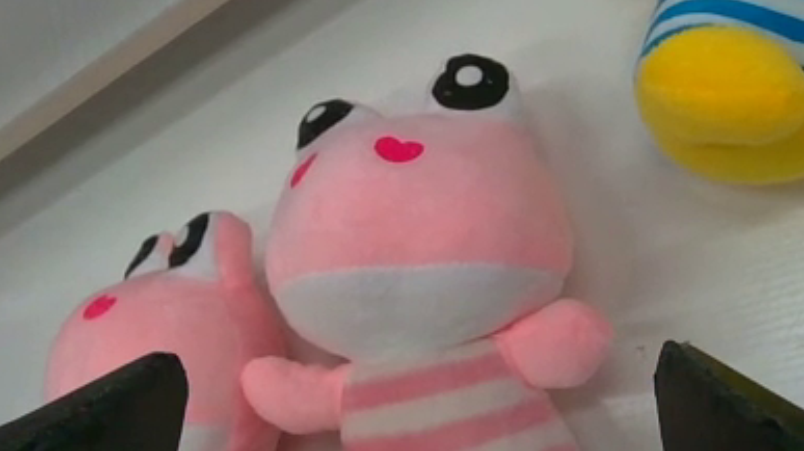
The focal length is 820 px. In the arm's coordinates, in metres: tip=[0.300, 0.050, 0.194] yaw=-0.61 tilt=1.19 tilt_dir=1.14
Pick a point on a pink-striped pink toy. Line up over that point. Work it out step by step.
Pink-striped pink toy: at (422, 233)
Where the gripper would land: (627, 428)
Offset right in the picture ≈ -0.038 m
Offset up in the picture ≈ 0.055 m
Picture right, in the arm's axes = (cos(yaw), sin(yaw)) = (cos(-0.61), sin(-0.61)) = (0.820, -0.573)
Picture up, in the arm's axes = (-sin(yaw), cos(yaw)) = (0.573, 0.820)
Move = offset right · picture right + offset up · picture up = -0.038 · (0.820, -0.573) + 0.055 · (0.573, 0.820) = (0.000, 0.067) m
Target = tip + move = (0.300, 0.050) + (0.000, 0.067) = (0.300, 0.117) m
Length of the move = √(0.000² + 0.067²) = 0.067 m
Lined up to begin with (within 0.02 m)? 0.067 ≥ 0.02, so no
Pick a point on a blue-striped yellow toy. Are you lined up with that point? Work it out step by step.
Blue-striped yellow toy: at (782, 73)
Where the gripper would land: (627, 428)
Offset right in the picture ≈ 0.068 m
Offset up in the picture ≈ 0.088 m
Picture right, in the arm's axes = (cos(yaw), sin(yaw)) = (cos(-0.61), sin(-0.61)) = (0.820, -0.573)
Picture up, in the arm's axes = (-sin(yaw), cos(yaw)) = (0.573, 0.820)
Move = offset right · picture right + offset up · picture up = 0.068 · (0.820, -0.573) + 0.088 · (0.573, 0.820) = (0.106, 0.033) m
Target = tip + move = (0.300, 0.050) + (0.106, 0.033) = (0.406, 0.083) m
Length of the move = √(0.106² + 0.033²) = 0.111 m
Lined up (within 0.02 m)? 0.111 ≥ 0.02, so no
